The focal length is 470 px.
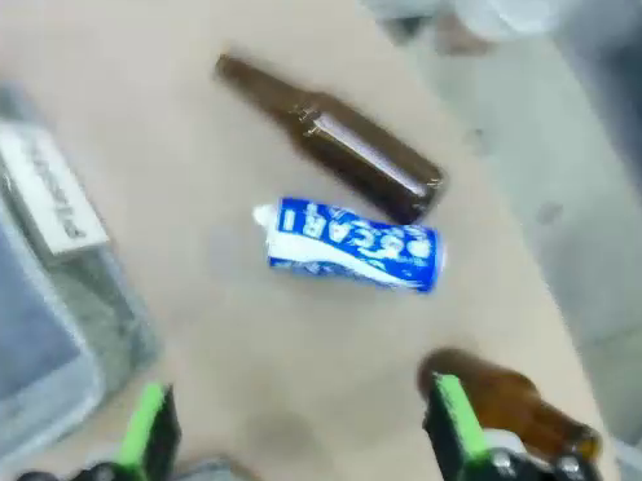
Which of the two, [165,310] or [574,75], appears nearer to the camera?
[165,310]

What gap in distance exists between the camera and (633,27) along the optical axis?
4.893 feet

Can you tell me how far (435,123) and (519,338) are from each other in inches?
8.06

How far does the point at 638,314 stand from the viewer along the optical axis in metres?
1.393

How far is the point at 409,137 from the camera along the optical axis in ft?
1.262

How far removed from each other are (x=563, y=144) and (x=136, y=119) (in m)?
1.414

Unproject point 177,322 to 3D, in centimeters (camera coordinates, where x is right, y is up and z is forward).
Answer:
(-11.2, -6.4, 35.0)

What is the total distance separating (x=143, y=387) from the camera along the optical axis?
1.123 feet

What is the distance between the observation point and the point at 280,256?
0.320m

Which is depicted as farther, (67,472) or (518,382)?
(67,472)

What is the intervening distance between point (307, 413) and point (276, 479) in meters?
0.065

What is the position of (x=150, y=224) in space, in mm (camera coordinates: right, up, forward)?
(-134, 13, 352)

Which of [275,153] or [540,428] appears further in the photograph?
[275,153]

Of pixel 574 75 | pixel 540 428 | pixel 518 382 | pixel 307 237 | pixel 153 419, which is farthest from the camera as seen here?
pixel 574 75

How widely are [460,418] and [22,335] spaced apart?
35.6cm

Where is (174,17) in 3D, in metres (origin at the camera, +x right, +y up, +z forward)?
(-0.125, 0.197, 0.363)

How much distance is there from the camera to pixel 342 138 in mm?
330

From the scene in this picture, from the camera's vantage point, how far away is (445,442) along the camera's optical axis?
11.3 centimetres

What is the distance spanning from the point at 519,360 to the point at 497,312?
0.170ft

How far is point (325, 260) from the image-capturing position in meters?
0.327

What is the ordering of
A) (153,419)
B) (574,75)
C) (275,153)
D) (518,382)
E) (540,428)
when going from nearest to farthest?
(153,419) < (540,428) < (518,382) < (275,153) < (574,75)

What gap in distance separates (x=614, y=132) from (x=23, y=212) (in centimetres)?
176.1

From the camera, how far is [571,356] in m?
0.399
